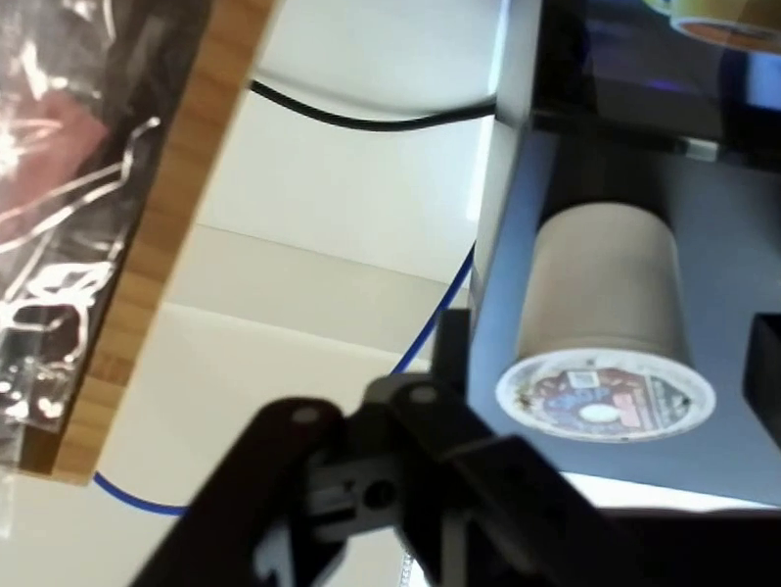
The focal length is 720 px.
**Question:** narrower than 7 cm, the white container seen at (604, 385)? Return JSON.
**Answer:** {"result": true}

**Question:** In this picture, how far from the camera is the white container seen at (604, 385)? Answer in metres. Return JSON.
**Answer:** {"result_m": 0.163}

